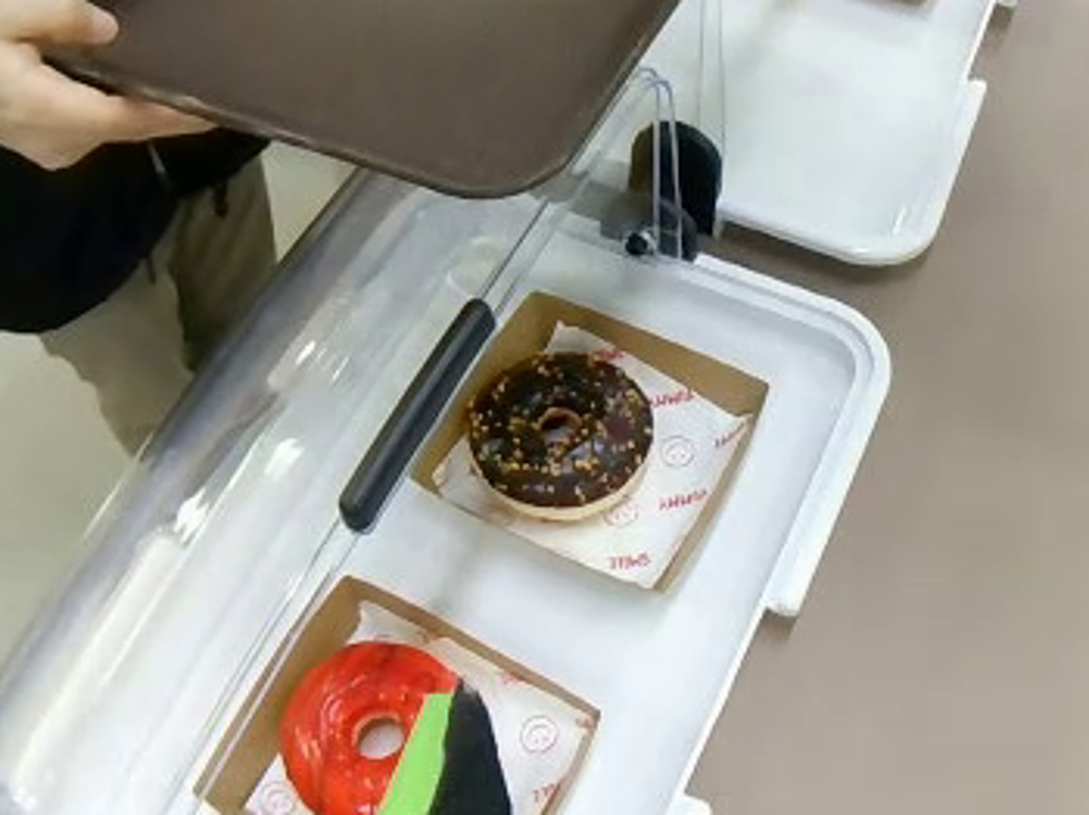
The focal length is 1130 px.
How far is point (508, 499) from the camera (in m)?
0.544
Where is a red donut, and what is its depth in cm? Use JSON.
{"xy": [368, 685], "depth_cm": 48.3}
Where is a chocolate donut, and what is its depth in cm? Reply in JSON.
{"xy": [561, 430], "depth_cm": 56.5}
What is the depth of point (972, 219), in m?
0.691
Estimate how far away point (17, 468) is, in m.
1.526
